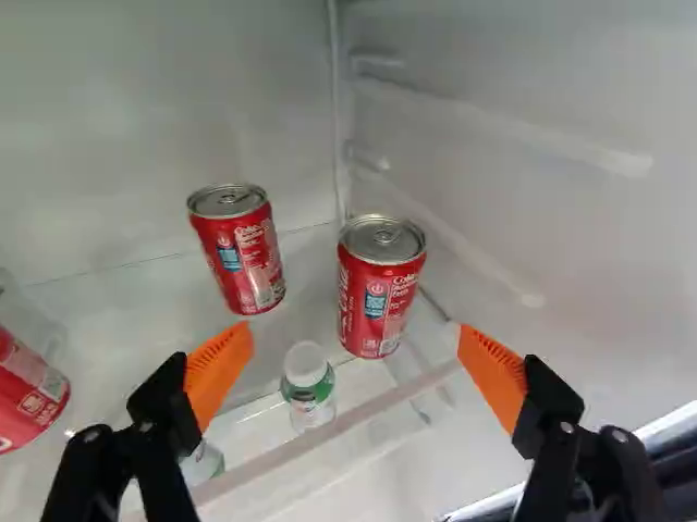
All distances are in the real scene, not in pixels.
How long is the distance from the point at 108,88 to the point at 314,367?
29.9 centimetres

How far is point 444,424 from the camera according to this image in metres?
0.310

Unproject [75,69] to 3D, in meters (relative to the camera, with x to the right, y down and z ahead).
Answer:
(-0.227, -0.163, 0.195)

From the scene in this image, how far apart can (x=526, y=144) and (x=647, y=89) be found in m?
0.051

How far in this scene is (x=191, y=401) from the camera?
0.368 feet

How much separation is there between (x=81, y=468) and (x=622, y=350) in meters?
0.236

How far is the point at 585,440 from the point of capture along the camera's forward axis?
0.100 m

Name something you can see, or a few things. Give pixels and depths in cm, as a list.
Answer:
- shelf [317, 438]: 16.9 cm
- small white-capped bottle [307, 385]: 23.8 cm

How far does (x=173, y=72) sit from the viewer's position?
22.5 cm

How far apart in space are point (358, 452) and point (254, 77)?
0.435 m

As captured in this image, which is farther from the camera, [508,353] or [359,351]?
[359,351]

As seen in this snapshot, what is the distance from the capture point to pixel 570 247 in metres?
0.138

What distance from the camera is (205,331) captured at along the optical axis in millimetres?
396

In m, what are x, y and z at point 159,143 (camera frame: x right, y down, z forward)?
(-0.194, -0.126, 0.249)

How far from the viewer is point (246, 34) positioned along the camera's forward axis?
0.232m

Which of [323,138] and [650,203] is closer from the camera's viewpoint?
[650,203]

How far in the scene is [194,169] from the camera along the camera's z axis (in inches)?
10.82

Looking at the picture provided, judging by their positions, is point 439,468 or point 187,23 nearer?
point 187,23
